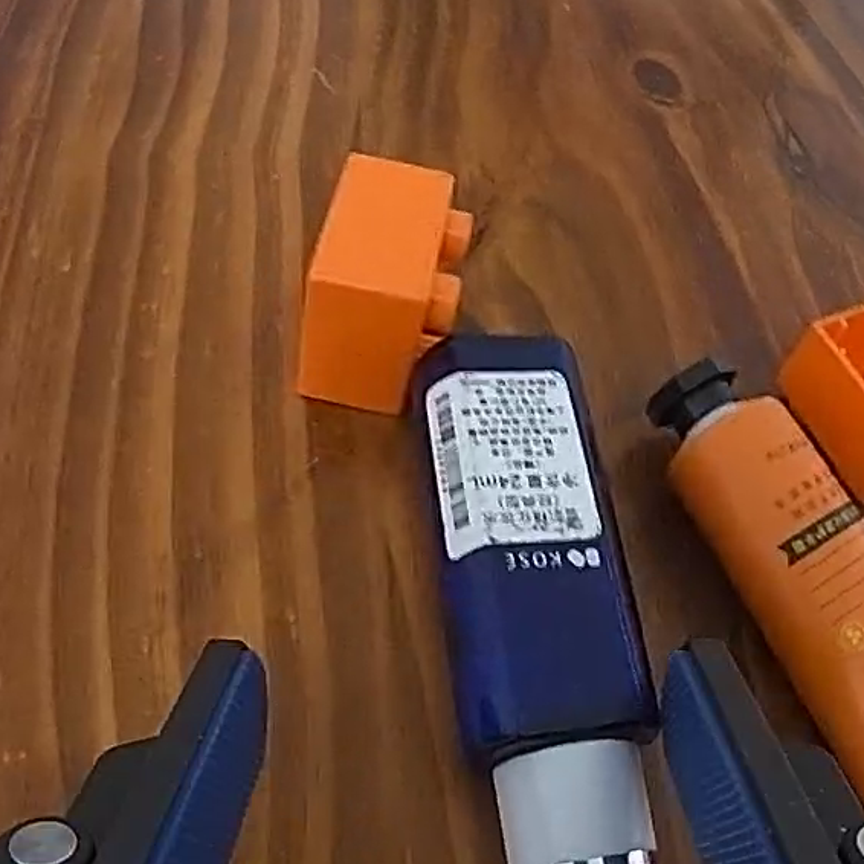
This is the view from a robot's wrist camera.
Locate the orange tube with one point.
(854, 608)
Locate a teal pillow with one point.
not in frame
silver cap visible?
yes
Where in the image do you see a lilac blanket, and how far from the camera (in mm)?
no lilac blanket in this image
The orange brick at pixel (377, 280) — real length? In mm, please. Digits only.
44
